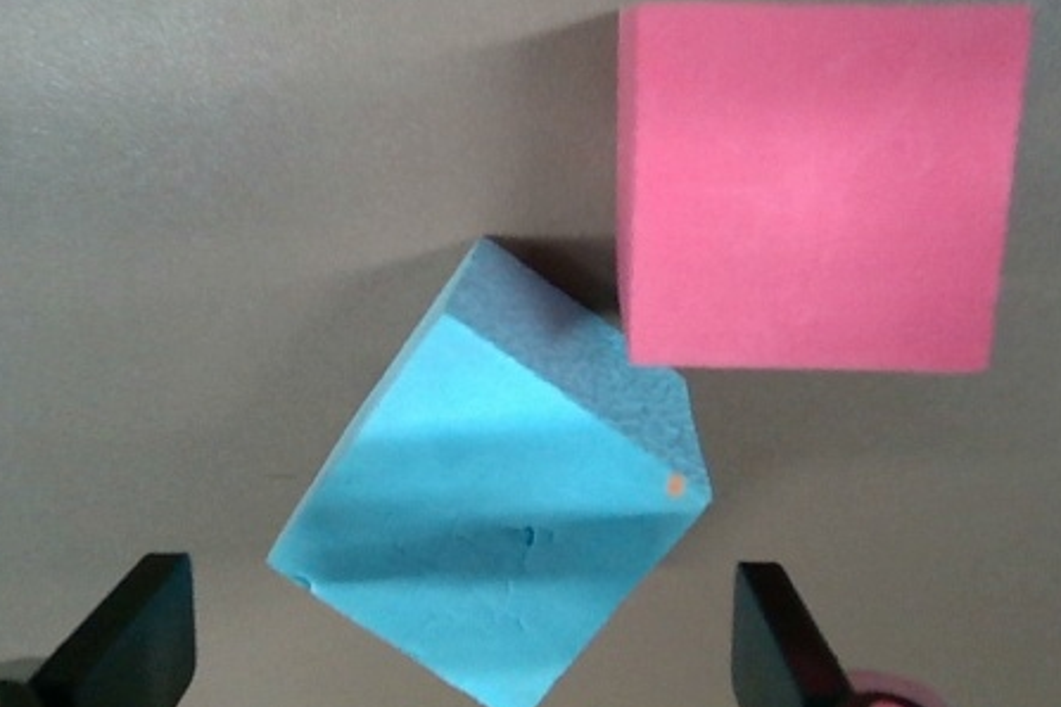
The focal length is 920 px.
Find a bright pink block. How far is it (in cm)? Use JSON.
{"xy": [817, 153], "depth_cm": 14.2}
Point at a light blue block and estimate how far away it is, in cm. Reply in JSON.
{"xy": [518, 473], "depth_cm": 16.2}
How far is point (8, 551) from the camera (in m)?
0.244
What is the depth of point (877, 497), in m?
0.222
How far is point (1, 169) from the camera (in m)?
0.217
